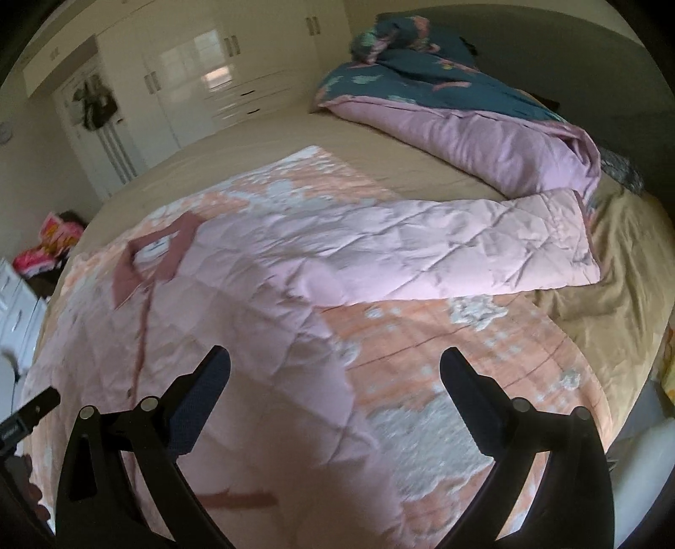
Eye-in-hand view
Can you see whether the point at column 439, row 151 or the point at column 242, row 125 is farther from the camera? point at column 242, row 125
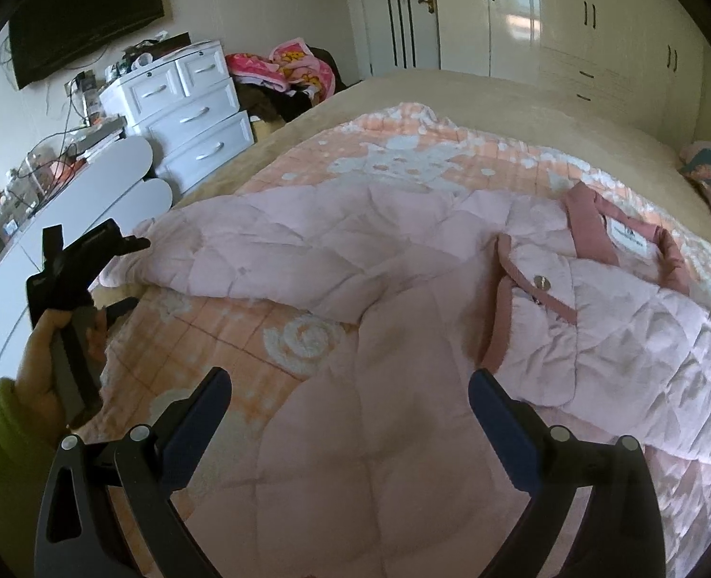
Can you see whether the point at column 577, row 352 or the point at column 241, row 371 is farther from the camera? point at column 241, row 371
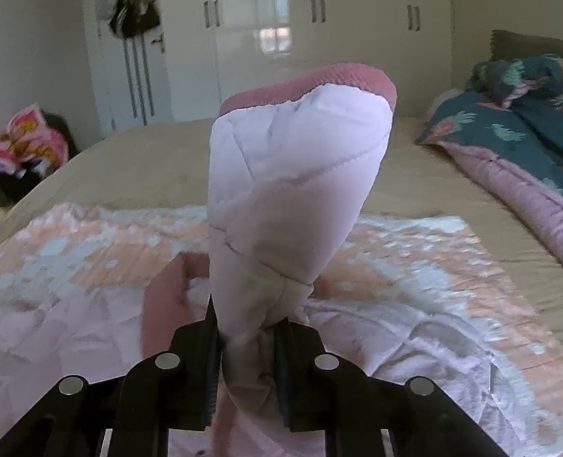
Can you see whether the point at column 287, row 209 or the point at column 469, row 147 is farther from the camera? point at column 469, row 147
